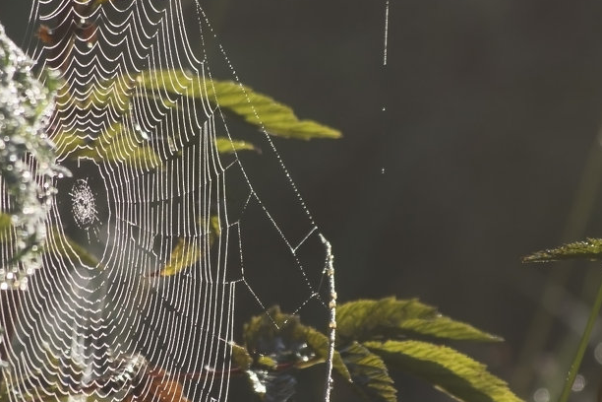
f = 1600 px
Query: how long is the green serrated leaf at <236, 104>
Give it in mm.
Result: 67 mm
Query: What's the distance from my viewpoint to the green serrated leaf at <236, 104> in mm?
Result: 507 mm
